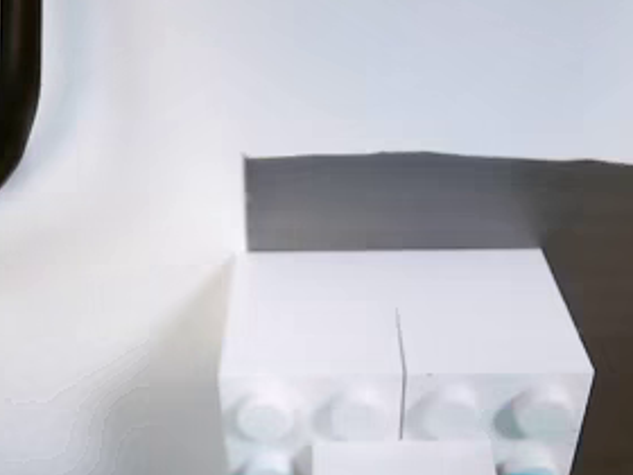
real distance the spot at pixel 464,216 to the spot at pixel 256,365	2.5 cm
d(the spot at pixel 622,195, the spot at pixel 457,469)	3.1 cm
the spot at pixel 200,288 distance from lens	8.5 cm
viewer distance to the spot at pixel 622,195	8.3 cm
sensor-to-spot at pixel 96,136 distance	7.7 cm
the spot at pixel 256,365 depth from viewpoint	8.5 cm
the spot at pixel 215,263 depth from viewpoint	8.4 cm
